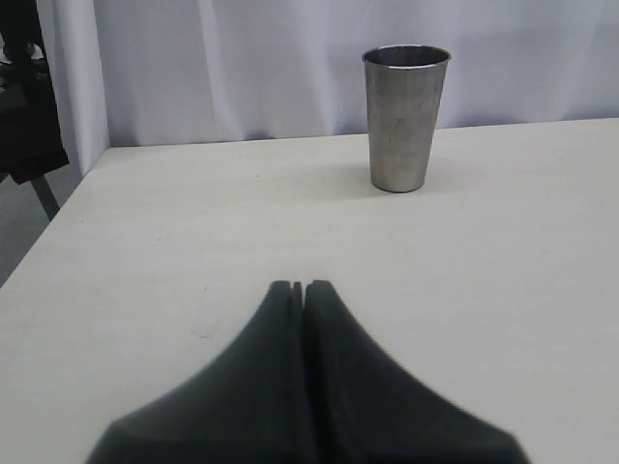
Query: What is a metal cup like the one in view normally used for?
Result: It is normally used for holding drinks.
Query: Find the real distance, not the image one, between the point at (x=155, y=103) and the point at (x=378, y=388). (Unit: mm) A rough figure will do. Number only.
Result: 647
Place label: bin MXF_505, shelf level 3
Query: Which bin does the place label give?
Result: The label gives bin MXF_505.
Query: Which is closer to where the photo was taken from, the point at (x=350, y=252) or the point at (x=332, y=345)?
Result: point at (x=332, y=345)
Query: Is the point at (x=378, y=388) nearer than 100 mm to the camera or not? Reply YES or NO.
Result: YES
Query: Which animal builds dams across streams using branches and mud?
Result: The beaver
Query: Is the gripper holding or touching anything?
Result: No, the gripper doesn't appear to be holding or touching anything.
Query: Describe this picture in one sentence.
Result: A shiny metal cup stands near the back edge of a pale, mostly empty table, with a light curtain behind it and dark gripper fingers in the foreground.
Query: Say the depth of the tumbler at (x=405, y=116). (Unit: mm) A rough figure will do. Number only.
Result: 482
